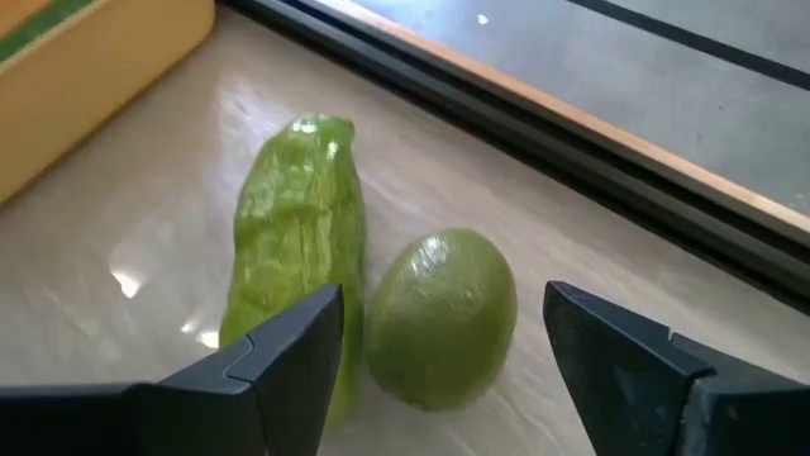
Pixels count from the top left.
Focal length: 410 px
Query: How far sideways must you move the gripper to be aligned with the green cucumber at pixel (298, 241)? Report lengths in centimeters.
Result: 4.8 centimeters left
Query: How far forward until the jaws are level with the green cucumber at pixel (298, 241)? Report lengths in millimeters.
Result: Around 28 millimeters
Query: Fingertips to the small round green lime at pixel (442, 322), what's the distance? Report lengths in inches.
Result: Around 0.3 inches
